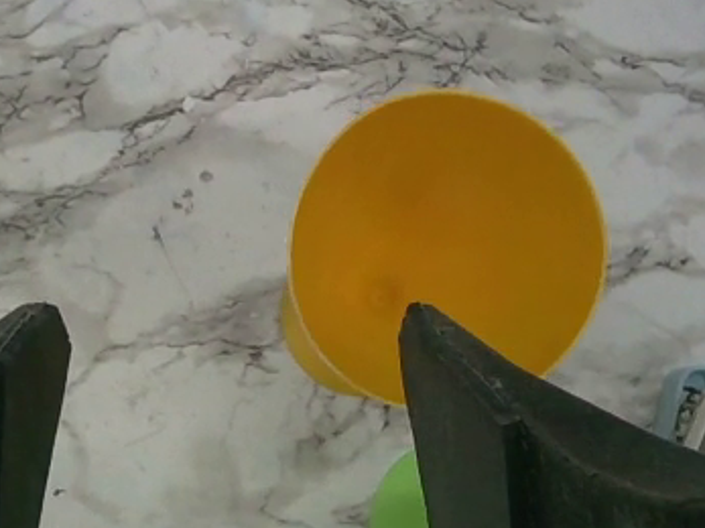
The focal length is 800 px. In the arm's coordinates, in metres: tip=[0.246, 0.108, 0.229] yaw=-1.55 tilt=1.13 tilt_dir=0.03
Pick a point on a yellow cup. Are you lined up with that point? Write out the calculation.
Yellow cup: pixel (450, 206)
Spot straight below the gripper: (260, 392)
Gap right in the picture ≈ 0.061 m
Gap up in the picture ≈ 0.045 m
Picture right, in the arm's axes = (cos(yaw), sin(yaw)) = (cos(-1.55), sin(-1.55)) = (0.021, -1.000)
Picture up, in the arm's axes = (-sin(yaw), cos(yaw)) = (1.000, 0.021)
Move = gap right * picture right + gap up * picture up = 0.061 * (0.021, -1.000) + 0.045 * (1.000, 0.021) = (0.046, -0.060) m
Goal = tip + move = (0.246, 0.108) + (0.046, -0.060) = (0.292, 0.048) m
Distance to move = sqrt(0.046^2 + (-0.060)^2) = 0.076 m
Lined up (within 0.02 m)? 0.076 >= 0.02, so no
